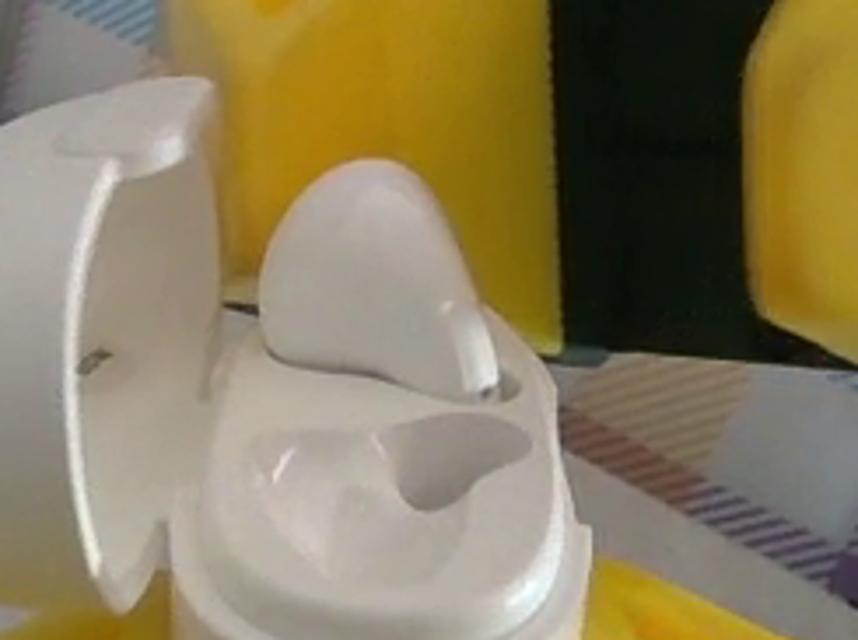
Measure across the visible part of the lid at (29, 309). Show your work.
Actual size ≈ 2.7 cm
Edges: (29, 117), (29, 606)
Apparent size = 606 − 117 = 489 px
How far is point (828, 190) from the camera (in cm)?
7.5
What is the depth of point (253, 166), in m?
0.091
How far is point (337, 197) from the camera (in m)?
0.083
